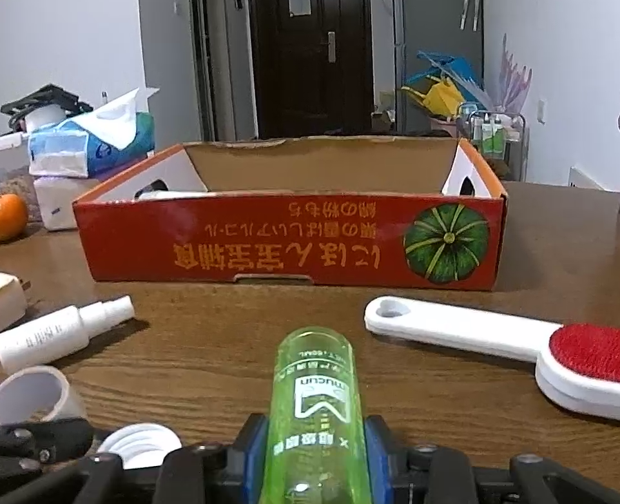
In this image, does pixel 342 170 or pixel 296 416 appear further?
pixel 342 170

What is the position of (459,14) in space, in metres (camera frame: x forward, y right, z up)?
(2.659, 0.921, 1.522)

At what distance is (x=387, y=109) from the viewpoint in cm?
442.7

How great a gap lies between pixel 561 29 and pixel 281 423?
176.1 cm

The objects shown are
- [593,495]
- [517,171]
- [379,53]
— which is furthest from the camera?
[379,53]

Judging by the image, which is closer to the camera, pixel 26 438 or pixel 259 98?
pixel 26 438

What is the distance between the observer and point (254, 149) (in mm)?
549

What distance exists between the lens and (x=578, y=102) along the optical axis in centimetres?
130.8

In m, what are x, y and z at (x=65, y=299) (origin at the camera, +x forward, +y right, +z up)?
(0.358, -0.202, -0.034)

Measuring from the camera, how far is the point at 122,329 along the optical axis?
1.020 ft

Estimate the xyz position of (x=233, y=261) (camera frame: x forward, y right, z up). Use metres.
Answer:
(0.352, -0.056, -0.006)

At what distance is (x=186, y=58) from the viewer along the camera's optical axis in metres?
3.22

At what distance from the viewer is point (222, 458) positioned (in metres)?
0.10

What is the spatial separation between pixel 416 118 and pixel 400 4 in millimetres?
753

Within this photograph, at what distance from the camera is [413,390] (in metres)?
0.24

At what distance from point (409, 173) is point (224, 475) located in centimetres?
47.6

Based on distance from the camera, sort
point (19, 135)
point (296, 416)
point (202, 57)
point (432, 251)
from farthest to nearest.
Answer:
point (202, 57)
point (19, 135)
point (432, 251)
point (296, 416)

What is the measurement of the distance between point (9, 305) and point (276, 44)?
471.4cm

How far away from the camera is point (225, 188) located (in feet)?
1.88

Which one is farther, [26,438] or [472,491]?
[26,438]

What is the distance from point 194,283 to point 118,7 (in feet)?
9.06

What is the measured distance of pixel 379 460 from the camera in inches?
4.08

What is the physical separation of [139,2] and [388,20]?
8.738 ft
